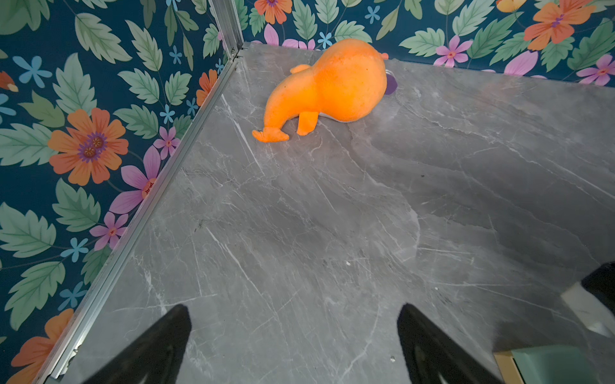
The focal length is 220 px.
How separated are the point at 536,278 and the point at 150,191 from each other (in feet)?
1.847

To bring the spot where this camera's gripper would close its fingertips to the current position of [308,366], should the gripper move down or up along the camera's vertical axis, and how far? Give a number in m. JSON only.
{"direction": "down", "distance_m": 0.131}

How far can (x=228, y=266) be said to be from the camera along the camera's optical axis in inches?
11.48

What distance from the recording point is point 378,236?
29.4 cm

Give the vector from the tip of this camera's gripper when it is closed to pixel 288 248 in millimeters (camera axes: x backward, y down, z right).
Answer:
(-201, 21, -13)

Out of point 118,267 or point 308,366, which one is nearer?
point 308,366

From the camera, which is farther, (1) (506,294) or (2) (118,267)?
(2) (118,267)

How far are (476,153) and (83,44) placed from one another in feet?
1.853

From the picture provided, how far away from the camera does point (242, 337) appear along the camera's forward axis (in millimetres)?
256

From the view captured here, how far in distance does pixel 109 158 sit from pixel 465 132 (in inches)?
22.12

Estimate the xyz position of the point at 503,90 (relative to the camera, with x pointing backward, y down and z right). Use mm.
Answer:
(-389, -173, 372)

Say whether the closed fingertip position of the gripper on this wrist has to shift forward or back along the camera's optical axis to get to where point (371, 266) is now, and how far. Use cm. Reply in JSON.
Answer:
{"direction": "forward", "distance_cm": 18.3}

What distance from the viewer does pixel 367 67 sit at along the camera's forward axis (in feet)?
1.002

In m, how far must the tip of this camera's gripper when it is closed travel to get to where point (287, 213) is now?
0.223

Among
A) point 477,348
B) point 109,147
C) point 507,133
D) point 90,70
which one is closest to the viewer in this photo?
point 477,348

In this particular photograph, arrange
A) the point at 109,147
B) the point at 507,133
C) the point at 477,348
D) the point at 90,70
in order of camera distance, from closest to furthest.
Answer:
the point at 477,348 < the point at 90,70 < the point at 109,147 < the point at 507,133

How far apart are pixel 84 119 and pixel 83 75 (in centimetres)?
5.2

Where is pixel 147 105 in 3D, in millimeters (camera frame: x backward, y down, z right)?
(-363, -138, -252)

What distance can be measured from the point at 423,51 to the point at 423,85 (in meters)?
0.076

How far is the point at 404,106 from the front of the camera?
1.272 ft

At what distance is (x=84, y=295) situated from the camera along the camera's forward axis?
0.329 metres

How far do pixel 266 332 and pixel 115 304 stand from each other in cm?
20.3

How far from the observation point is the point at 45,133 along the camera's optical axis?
0.833ft

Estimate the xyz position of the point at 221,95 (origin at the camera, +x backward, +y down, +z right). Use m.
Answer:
(-0.436, -0.185, -0.153)

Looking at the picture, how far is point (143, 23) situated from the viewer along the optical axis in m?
0.331

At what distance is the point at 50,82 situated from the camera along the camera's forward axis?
24.9cm

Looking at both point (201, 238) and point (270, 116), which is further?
point (270, 116)
